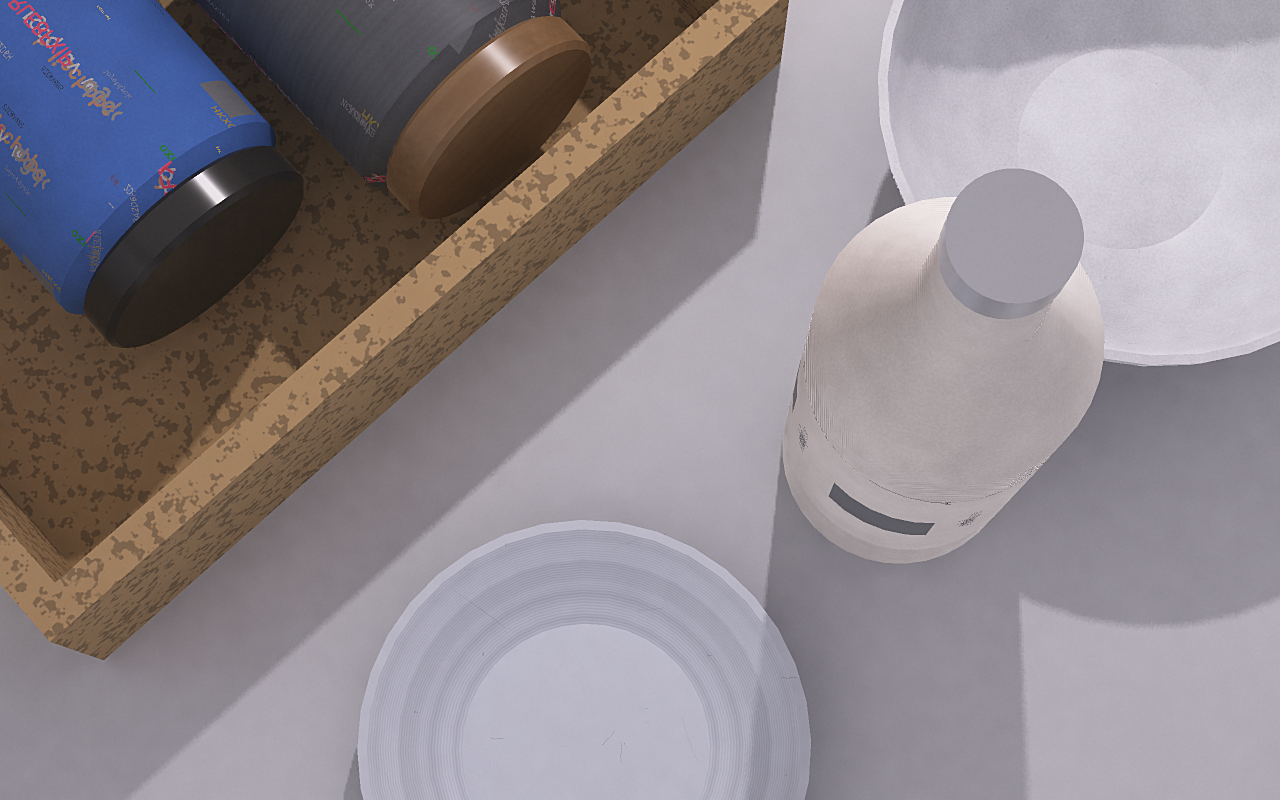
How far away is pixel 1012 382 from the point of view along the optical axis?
63.8 centimetres

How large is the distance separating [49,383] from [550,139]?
0.606ft

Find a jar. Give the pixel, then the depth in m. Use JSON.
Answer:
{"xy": [131, 166], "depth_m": 0.790}

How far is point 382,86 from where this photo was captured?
79.7 centimetres

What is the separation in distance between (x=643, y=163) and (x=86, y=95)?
18.0 cm

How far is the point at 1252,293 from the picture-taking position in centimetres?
84.5

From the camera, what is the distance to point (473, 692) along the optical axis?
0.85m

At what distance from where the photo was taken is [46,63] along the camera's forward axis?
2.613ft

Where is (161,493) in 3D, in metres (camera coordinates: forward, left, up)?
(0.789, 0.144, -0.028)

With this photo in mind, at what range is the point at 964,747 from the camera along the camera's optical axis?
0.85 meters

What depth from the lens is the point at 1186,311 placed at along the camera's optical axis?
850 mm

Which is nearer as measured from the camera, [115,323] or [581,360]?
[115,323]

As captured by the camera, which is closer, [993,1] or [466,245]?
[466,245]

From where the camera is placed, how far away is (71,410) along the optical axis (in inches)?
34.12

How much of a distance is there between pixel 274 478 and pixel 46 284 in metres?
0.09

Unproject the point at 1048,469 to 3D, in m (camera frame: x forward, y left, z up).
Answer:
(0.862, -0.134, -0.023)

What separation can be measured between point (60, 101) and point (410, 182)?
0.355ft
